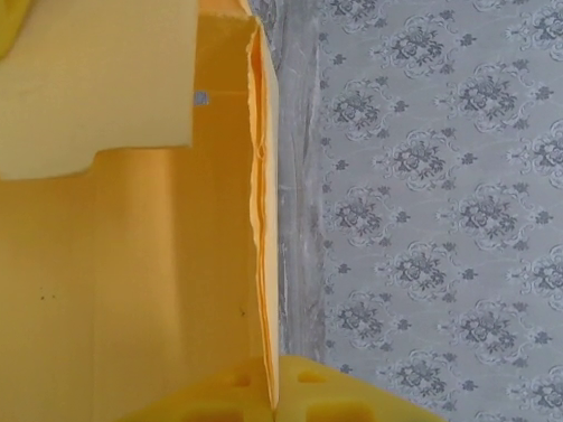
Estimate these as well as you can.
[INFO] farther one between pixel (x=376, y=125) and pixel (x=16, y=225): pixel (x=376, y=125)
[INFO] farther one between pixel (x=275, y=400) and pixel (x=474, y=207): pixel (x=474, y=207)
[INFO] farther one between pixel (x=317, y=405) and pixel (x=443, y=337): pixel (x=443, y=337)
[INFO] pixel (x=226, y=414) distance from pixel (x=317, y=405) (mm): 15
[INFO] lens-to-pixel (x=226, y=414) distance (mm): 71
[INFO] estimated 3D distance, pixel (x=16, y=225) to pixel (x=474, y=207) (mm): 415
